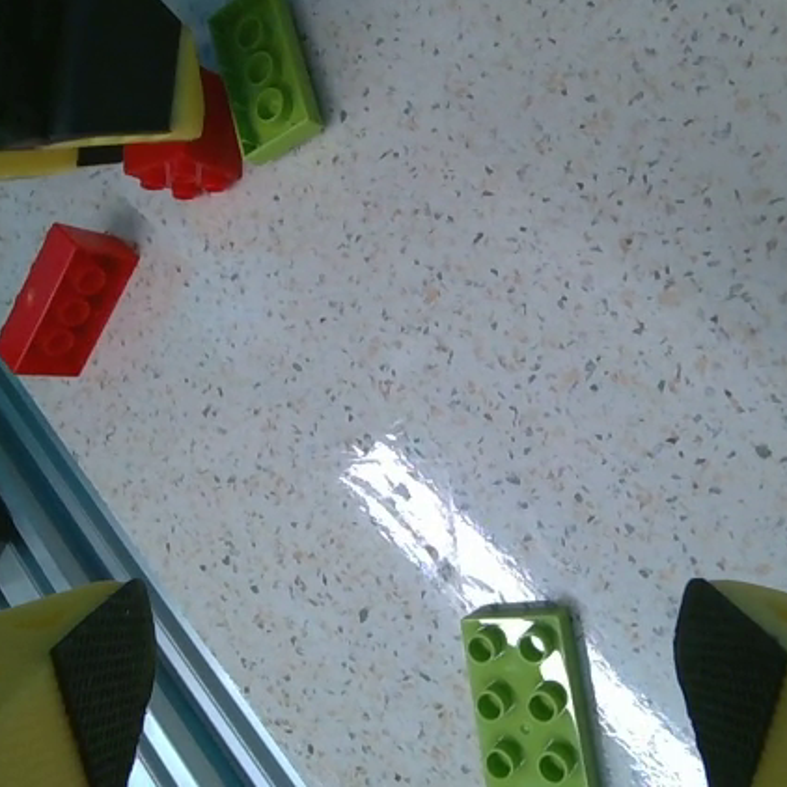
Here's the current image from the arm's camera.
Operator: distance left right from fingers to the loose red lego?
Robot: 140 millimetres to the left
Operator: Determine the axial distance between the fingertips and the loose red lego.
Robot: 208 millimetres
